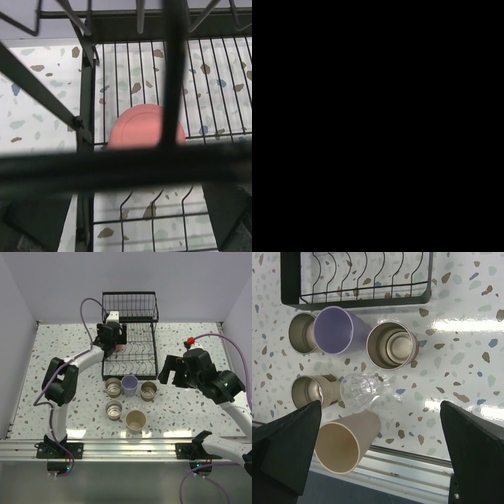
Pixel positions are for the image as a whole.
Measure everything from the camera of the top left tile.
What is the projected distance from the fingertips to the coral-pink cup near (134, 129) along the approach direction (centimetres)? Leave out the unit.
1.4
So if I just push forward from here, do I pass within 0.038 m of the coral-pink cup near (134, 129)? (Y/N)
Y
